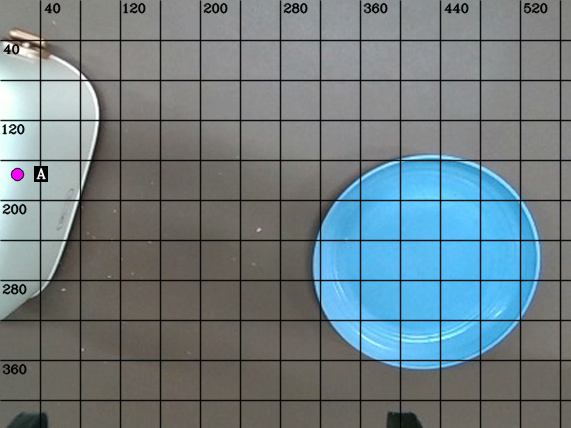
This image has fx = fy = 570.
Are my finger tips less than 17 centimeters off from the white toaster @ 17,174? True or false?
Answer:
False.
